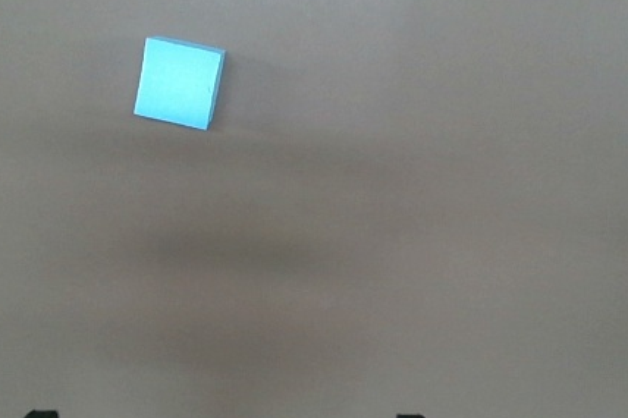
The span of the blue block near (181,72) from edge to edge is 6.2 cm.
